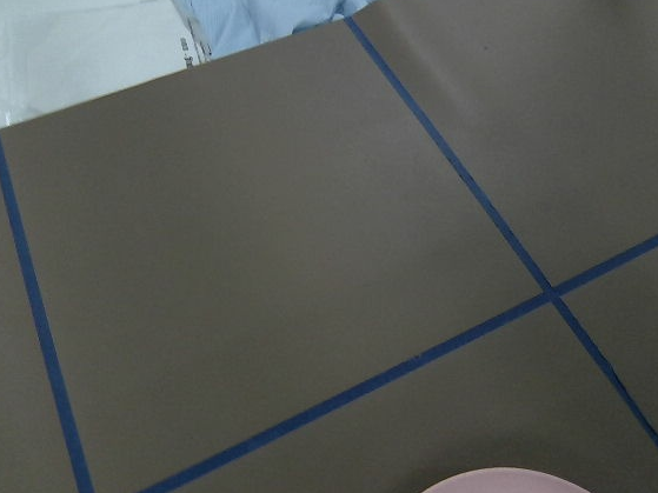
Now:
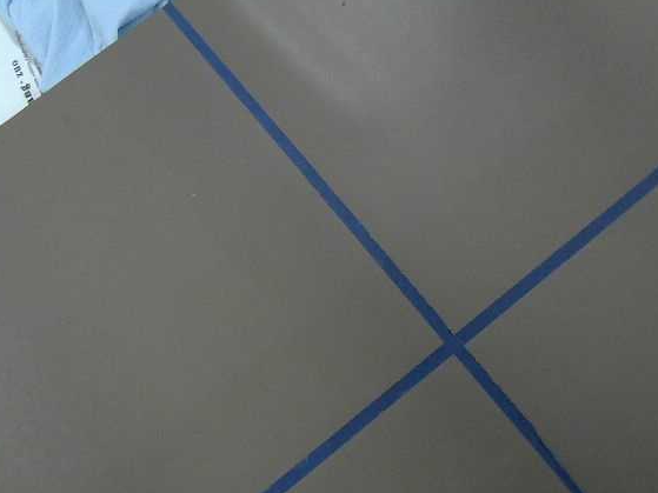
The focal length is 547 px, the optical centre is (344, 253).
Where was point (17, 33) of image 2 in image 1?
[189, 20]
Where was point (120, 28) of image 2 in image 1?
[294, 30]
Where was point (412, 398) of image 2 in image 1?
[514, 327]
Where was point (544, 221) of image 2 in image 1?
[627, 222]
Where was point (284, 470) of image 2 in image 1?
[400, 362]
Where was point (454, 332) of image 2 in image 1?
[553, 285]
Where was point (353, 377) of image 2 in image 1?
[467, 302]
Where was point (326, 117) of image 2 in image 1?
[463, 116]
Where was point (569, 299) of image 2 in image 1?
[644, 280]
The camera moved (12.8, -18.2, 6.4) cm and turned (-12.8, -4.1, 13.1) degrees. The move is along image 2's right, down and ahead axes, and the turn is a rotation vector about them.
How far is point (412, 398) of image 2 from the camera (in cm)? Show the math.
Match in image 1: (514, 327)
Lens distortion: small
Without the rotation = (514, 327) rotated by (12.8, 4.1, -13.1) degrees = (557, 159)
Shift in y = 159 - 398 = -239 px
Pixels from centre = 159 - 253 = -94 px
Depth = (focal length * move down - pixels from centre * move ahead) / shift = (547 * (-18.2) - (-94) * 6.4) / (-239) = (-9955.4 - (-601.6)) / (-239) = -9353.8 / (-239) = 39.1 cm
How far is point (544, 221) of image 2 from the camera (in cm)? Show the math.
Match in image 1: (627, 222)
Lens distortion: small
Without the rotation = (627, 222) rotated by (12.8, 4.1, -13.1) degrees = (665, 17)
Shift in y = 17 - 221 = -204 px
Pixels from centre = 17 - 253 = -236 px
Depth = (focal length * move down - pixels from centre * move ahead) / shift = (547 * (-18.2) - (-236) * 6.4) / (-204) = (-9955.4 - (-1510.4)) / (-204) = -8445 / (-204) = 41.4 cm
